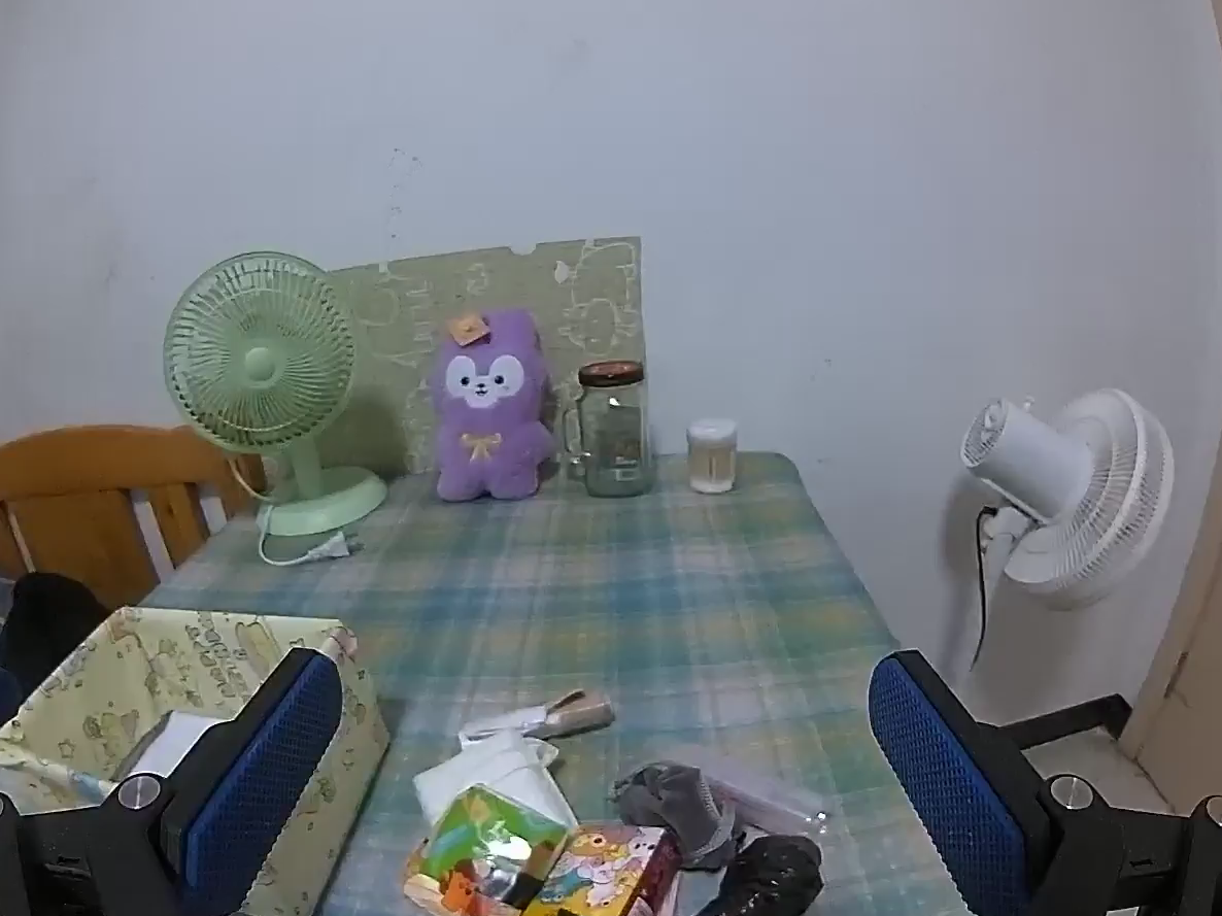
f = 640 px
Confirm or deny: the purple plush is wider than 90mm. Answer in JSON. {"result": true}
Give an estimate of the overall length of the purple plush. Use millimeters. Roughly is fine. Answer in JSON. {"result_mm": 220}
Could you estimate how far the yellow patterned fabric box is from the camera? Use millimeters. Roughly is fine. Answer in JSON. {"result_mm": 354}
